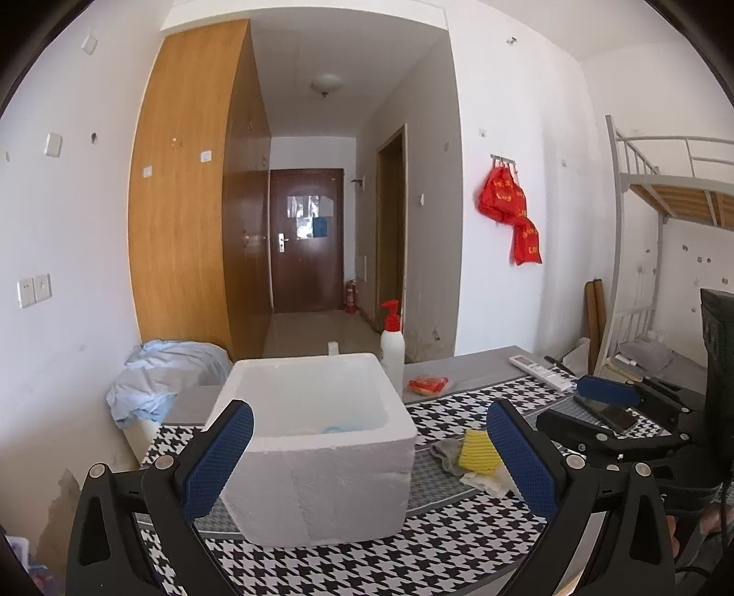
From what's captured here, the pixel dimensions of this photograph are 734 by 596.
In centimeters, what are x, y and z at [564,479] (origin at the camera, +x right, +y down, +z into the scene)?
(5.7, 4.7, 5.7)

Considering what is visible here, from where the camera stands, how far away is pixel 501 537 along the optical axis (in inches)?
8.98

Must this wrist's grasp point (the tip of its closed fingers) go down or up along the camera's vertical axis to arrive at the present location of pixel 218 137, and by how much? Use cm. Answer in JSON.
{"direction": "up", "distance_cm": 96.5}

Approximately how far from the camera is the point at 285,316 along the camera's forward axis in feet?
12.446

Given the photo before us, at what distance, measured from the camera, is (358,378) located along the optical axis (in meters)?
0.349

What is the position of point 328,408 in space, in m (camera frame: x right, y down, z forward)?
(-0.054, 0.118, 0.358)

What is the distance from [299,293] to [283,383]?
12.128 ft

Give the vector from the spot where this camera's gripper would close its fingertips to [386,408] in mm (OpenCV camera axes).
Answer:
(16, 46, 114)

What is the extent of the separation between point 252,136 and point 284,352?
1994 millimetres

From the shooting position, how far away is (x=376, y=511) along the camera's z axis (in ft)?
0.744

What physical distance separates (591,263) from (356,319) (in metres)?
2.795

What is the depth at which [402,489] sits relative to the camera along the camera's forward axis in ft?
0.736

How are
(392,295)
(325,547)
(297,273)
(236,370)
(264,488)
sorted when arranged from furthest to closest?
1. (297,273)
2. (392,295)
3. (236,370)
4. (325,547)
5. (264,488)

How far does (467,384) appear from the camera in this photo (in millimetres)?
592

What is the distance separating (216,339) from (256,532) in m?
1.365

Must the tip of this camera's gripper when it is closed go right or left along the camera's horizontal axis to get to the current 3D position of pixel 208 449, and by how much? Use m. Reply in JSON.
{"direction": "left", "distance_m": 0.051}

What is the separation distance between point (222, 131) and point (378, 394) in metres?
1.513

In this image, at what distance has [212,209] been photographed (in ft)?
3.878

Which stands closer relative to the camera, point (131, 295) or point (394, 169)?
point (131, 295)

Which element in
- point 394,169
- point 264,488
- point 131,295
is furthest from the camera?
point 394,169

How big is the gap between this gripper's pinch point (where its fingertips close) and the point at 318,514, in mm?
174

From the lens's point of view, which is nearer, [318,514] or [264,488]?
[264,488]

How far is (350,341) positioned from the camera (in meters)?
2.907

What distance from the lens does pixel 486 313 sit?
163.1cm

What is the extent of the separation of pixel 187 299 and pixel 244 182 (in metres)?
0.994

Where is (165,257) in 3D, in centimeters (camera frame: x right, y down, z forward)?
(-106.4, -32.2, 117.1)

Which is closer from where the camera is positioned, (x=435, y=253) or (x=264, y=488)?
(x=264, y=488)
